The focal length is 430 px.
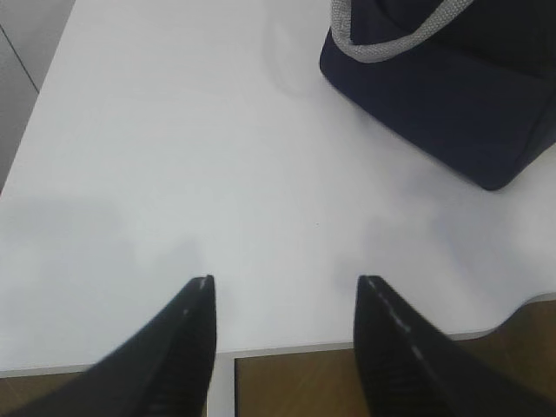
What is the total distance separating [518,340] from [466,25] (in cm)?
22.5

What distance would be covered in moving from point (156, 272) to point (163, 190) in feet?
0.261

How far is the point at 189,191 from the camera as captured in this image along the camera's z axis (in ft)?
1.227

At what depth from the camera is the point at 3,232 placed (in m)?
0.343

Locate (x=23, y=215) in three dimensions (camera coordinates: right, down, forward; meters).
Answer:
(-0.209, 0.018, 0.353)

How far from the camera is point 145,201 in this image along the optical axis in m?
0.366

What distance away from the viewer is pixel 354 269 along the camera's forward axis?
1.087 feet

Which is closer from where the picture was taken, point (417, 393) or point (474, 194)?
point (417, 393)

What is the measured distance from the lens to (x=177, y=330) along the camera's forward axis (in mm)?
87

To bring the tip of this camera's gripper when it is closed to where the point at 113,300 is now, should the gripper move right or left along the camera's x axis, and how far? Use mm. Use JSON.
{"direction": "left", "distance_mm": 121}

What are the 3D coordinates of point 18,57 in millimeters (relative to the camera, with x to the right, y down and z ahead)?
(-446, -235, 741)

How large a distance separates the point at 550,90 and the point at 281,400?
280 millimetres

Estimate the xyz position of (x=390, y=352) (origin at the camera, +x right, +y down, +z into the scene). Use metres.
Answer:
(0.023, 0.033, 0.089)

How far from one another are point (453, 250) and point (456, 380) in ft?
0.975

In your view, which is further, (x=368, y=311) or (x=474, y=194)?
(x=474, y=194)

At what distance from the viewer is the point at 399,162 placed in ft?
1.317

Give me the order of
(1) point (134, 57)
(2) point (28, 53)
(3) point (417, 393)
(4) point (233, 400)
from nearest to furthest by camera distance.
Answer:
(3) point (417, 393)
(4) point (233, 400)
(1) point (134, 57)
(2) point (28, 53)

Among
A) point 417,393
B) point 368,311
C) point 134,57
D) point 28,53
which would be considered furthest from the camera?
point 28,53

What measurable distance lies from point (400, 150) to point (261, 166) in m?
0.135

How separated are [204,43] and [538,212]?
392 mm

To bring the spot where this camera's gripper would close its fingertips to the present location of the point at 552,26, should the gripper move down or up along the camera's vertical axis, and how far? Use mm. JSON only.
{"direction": "up", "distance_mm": 139}

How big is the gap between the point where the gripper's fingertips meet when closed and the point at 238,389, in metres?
0.192

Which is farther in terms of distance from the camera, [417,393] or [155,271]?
[155,271]

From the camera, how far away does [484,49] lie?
30.3 cm

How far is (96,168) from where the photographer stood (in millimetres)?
386

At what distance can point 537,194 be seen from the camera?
1.254ft

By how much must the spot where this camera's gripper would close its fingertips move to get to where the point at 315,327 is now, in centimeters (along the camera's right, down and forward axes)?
(2.4, 6.2, 18.2)
